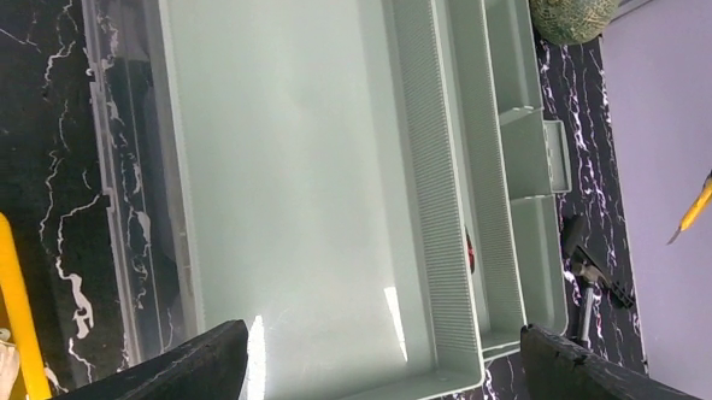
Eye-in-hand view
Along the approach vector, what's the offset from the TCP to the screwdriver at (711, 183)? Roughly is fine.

10 in

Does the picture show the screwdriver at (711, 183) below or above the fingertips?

above

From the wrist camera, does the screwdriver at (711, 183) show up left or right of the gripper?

right

